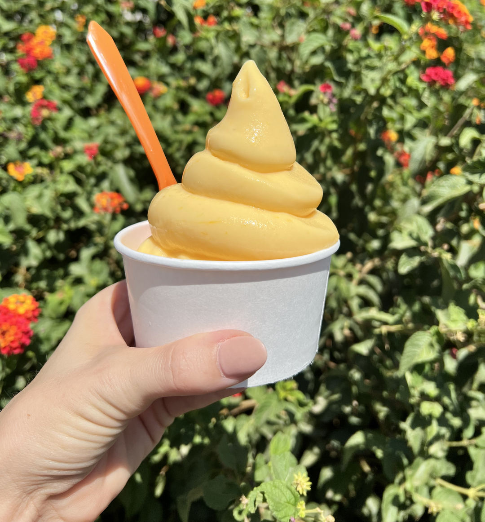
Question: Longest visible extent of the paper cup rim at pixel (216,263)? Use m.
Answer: 0.084 metres

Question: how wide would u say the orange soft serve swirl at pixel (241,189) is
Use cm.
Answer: 7.2 centimetres

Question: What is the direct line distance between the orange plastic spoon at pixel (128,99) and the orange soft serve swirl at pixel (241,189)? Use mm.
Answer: 74 millimetres

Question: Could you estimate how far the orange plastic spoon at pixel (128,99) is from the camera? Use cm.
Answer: 29.1 centimetres

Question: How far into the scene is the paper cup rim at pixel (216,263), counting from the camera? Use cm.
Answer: 23.8 centimetres

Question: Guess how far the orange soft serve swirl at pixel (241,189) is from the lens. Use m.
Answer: 0.265 metres

